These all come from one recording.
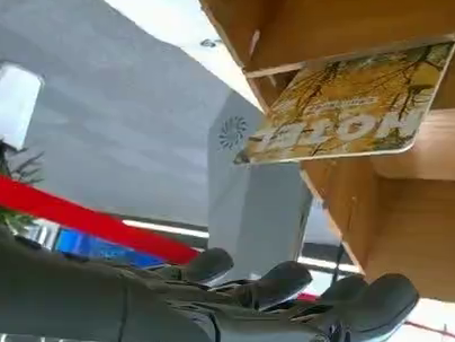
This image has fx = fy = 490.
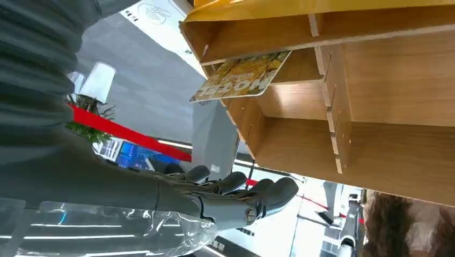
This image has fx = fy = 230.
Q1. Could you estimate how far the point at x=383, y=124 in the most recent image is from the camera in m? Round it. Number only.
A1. 0.21

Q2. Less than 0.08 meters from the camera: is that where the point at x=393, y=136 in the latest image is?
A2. No.

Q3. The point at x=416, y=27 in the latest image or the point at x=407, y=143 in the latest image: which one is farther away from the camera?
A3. point at x=407, y=143 in the latest image

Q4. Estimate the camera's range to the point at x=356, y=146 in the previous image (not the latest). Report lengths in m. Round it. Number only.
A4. 0.11

